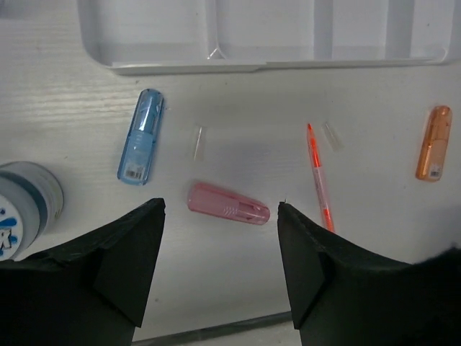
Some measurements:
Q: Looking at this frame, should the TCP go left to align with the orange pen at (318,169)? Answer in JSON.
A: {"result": false}
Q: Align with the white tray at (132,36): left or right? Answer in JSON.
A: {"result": "left"}
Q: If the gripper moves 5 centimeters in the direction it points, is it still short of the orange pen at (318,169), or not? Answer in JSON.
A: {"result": true}
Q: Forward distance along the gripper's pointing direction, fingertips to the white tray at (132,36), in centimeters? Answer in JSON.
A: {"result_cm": 15.4}
